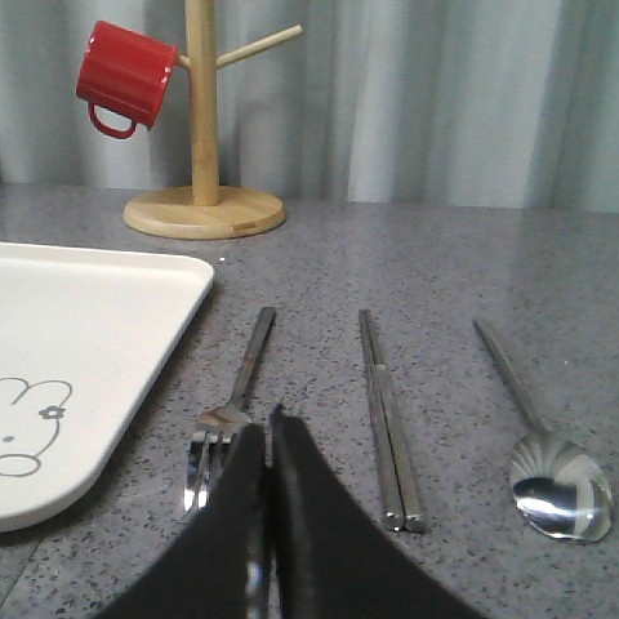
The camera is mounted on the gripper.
In the gripper's frame, what is the left/right and up/down move toward the slim shiny silver utensil seen at (399, 493)? Answer in millimetres. Positive means right and down.

49, 86

State the up/down offset of the spoon seen at (562, 493) from the gripper's pointing line in the tool frame. Answer in millimetres. Positive means down.

83

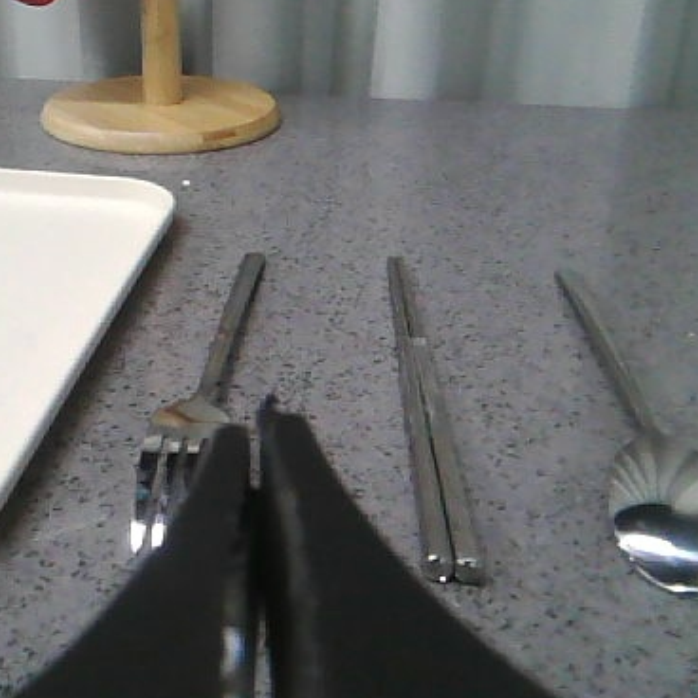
In the gripper's frame, what is the left/right and up/down move toward the spoon seen at (681, 516)? Answer in millimetres. Positive means right and down.

109, 83

State the up/down offset of the slim shiny silver utensil seen at (450, 545) from the gripper's pointing line in the tool frame. Answer in millimetres. Count down as positive.

87

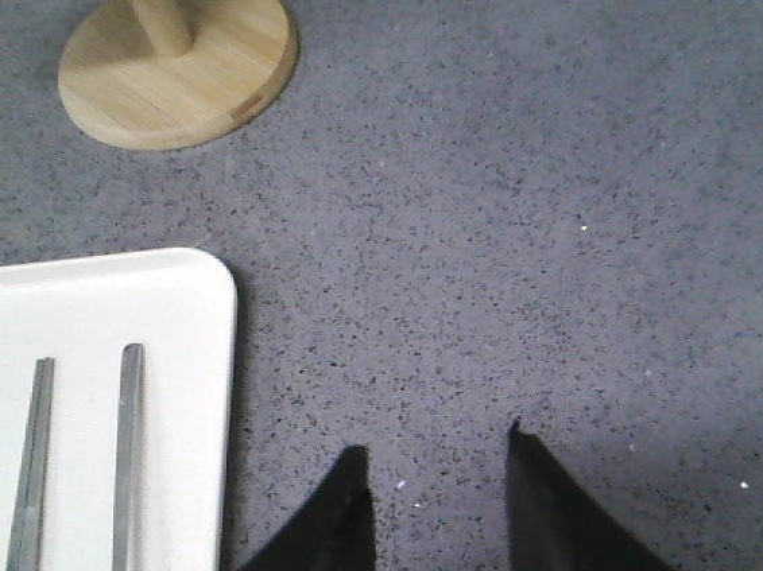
In the gripper's frame, what is the left/right and up/down move toward the slim shiny silver utensil seen at (24, 539)? Answer in millimetres. Positive means right and down.

-178, 124

